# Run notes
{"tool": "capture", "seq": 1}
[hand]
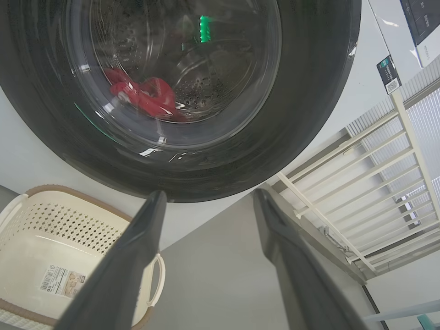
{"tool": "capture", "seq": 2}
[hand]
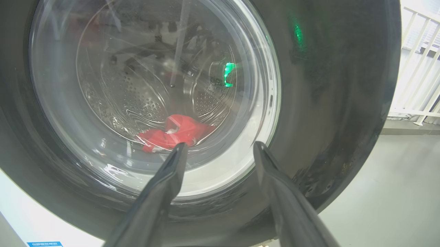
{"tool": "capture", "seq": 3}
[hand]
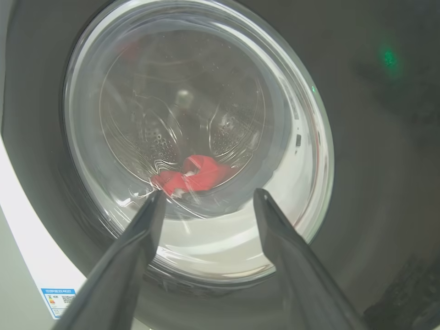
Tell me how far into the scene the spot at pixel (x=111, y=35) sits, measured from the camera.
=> 27.0 cm.
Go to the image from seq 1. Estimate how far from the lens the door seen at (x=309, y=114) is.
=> The camera is 33.9 cm from the door seen at (x=309, y=114).
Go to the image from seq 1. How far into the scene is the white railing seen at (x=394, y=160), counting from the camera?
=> Somewhere near 154.8 cm.
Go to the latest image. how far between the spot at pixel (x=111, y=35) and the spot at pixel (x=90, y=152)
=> My estimate is 17.3 cm.
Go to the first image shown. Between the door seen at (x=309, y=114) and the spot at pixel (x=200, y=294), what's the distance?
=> Close to 62.2 cm.
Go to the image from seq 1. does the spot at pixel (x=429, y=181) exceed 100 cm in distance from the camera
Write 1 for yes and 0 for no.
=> 1
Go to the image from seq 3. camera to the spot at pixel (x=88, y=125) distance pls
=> 32.5 cm.
